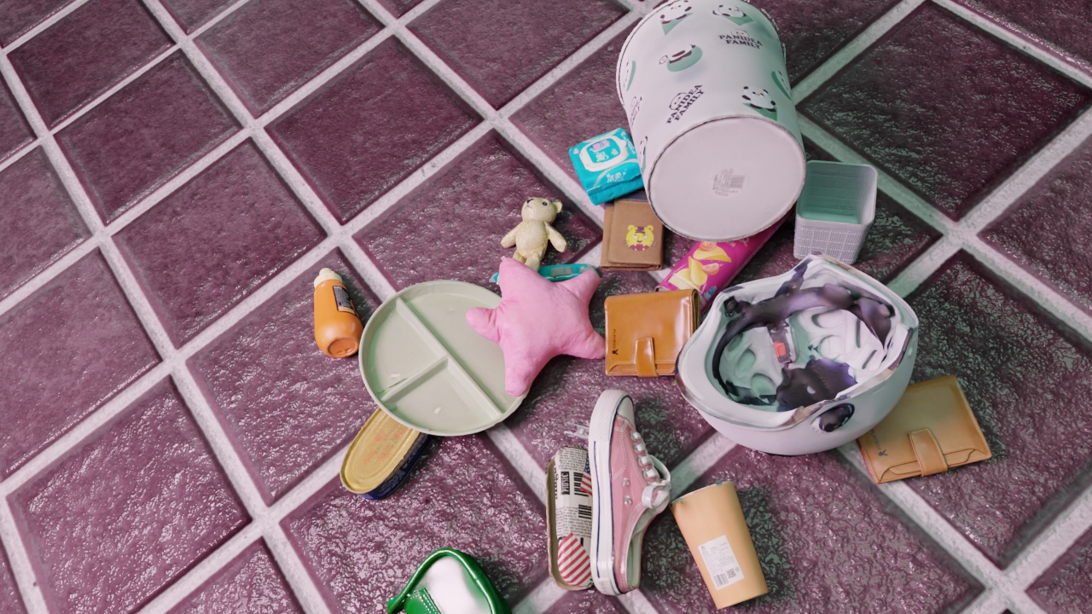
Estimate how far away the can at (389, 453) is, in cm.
101.3
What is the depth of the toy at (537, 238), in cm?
109.8
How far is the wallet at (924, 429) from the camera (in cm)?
90.2
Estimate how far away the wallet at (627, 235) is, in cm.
109.4
